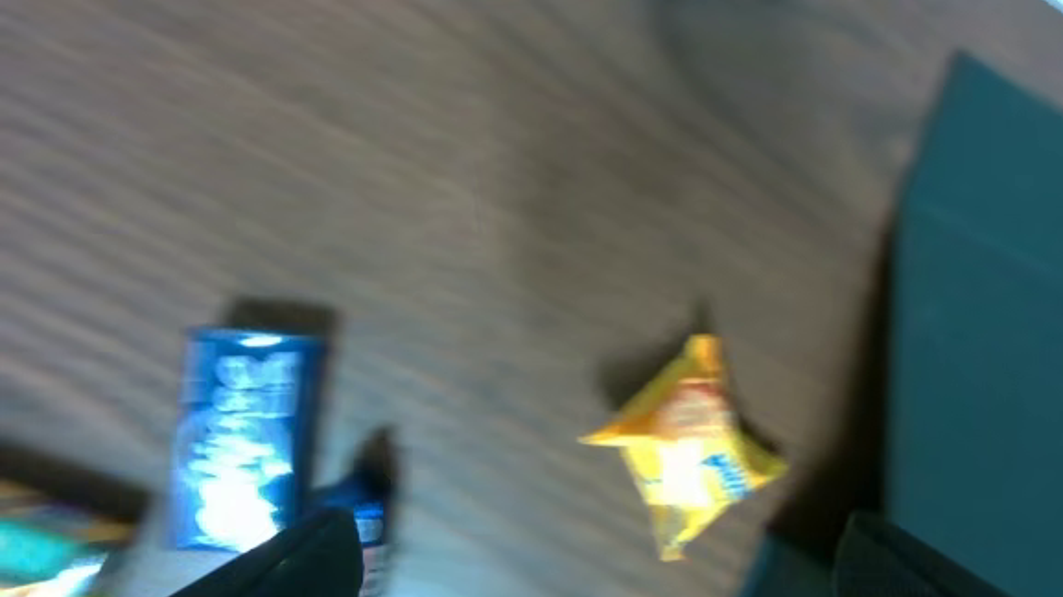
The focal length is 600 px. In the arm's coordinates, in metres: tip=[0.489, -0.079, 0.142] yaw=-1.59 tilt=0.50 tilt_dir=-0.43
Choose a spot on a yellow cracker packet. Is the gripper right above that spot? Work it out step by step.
Yellow cracker packet: pixel (697, 465)
Going straight down, the gripper lands at: (512, 413)
Error right in the picture ≈ 0.064 m
Error up in the picture ≈ -0.016 m
Picture right, in the arm's axes = (cos(yaw), sin(yaw)) = (cos(-1.59), sin(-1.59)) = (-0.019, -1.000)
Picture up, in the arm's axes = (-sin(yaw), cos(yaw)) = (1.000, -0.019)
Move = error right × picture right + error up × picture up = 0.064 × (-0.019, -1.000) + (-0.016) × (1.000, -0.019) = (-0.017, -0.064) m
New position = tip + move = (0.489, -0.079) + (-0.017, -0.064) = (0.472, -0.143) m
Length of the move = √((-0.017)² + (-0.064)²) = 0.066 m
Lined up (within 0.02 m)? 0.066 ≥ 0.02, so no
